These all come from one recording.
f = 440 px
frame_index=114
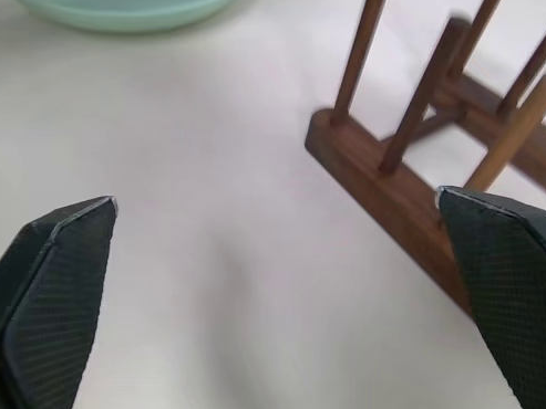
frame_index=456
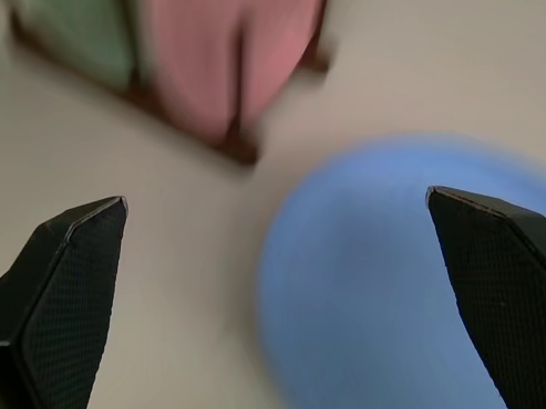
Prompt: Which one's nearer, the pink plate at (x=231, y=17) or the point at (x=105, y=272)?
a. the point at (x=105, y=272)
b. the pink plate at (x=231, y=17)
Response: a

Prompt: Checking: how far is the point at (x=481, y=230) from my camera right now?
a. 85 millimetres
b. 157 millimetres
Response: a

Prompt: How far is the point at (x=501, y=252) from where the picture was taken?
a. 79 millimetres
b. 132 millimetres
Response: a

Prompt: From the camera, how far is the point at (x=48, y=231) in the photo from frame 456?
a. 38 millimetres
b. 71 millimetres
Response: b

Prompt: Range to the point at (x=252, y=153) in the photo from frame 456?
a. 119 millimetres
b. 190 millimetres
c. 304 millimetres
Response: c

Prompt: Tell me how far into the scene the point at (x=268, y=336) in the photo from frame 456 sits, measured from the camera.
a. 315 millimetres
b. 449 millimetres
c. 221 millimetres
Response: c

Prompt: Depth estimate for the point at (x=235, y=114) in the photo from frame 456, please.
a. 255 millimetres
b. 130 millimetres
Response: a

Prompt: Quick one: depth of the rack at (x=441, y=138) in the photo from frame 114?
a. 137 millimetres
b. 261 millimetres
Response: b

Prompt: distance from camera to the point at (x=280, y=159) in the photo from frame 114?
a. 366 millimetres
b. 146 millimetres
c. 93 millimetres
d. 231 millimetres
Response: d

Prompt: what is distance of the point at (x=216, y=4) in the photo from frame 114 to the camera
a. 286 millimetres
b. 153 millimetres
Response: a

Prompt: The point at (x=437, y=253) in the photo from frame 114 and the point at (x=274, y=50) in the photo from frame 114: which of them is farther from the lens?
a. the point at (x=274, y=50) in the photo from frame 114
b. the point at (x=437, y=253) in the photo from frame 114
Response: a

